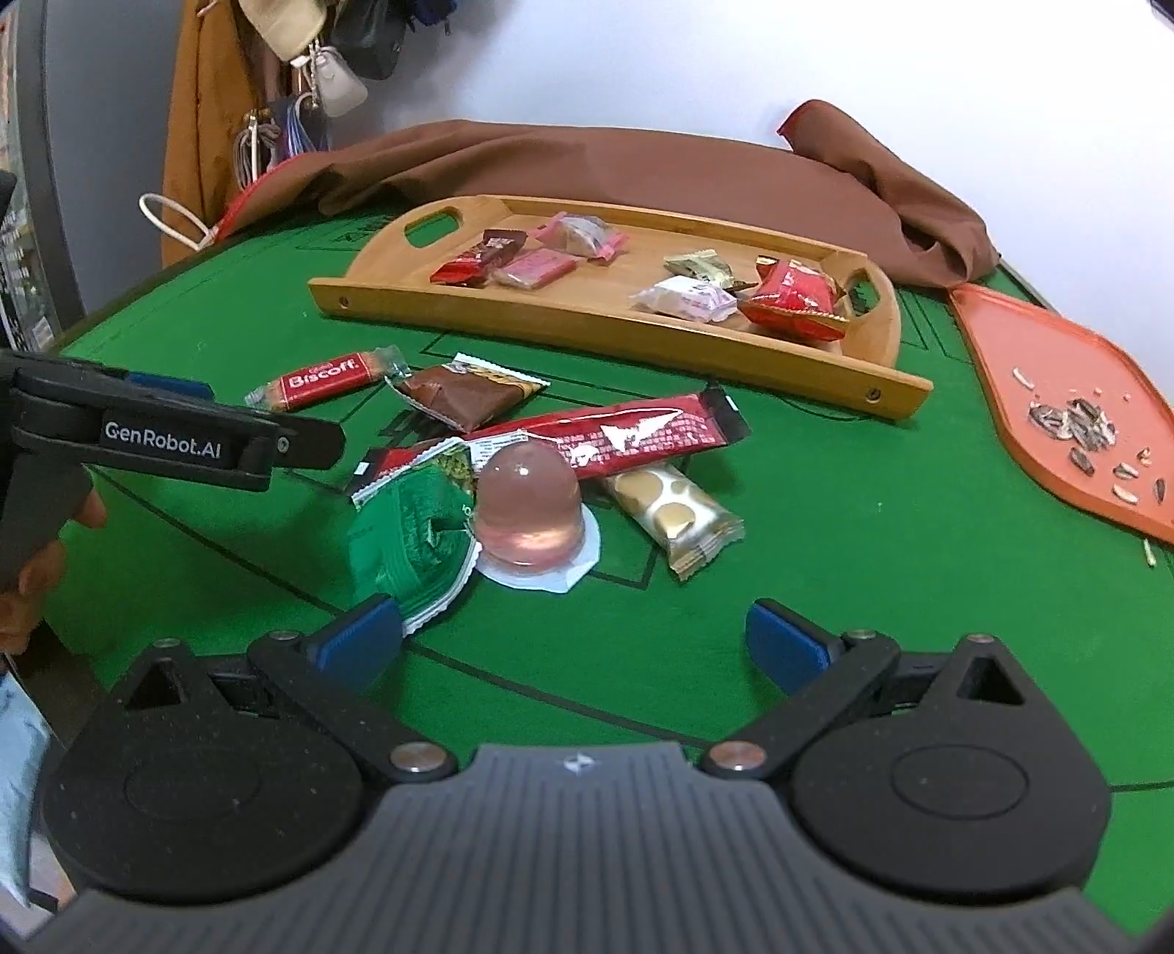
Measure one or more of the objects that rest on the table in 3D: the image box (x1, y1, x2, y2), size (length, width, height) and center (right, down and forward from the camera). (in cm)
- beige candy wrapper: [604, 463, 745, 581]; [4.4, 2.9, 1.5]; [3.0, 1.4, 19.3] cm

